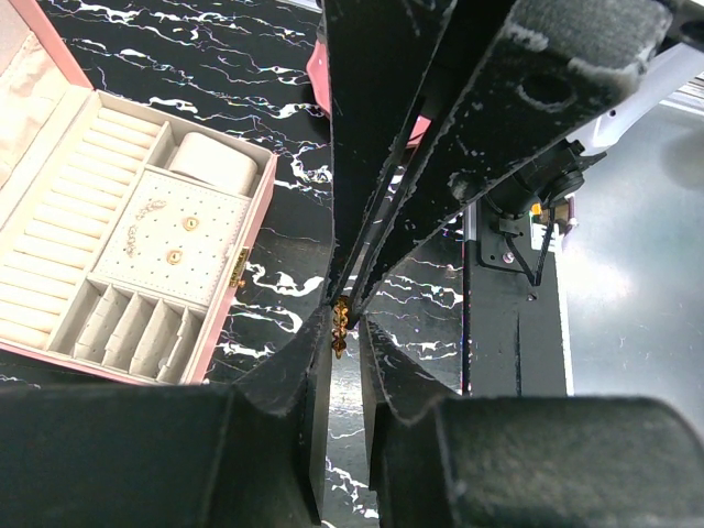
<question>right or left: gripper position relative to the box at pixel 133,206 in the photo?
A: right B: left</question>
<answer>A</answer>
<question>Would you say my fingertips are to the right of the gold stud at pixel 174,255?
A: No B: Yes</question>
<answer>B</answer>
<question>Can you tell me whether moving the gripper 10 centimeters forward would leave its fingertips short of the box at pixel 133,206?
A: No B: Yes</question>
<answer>B</answer>
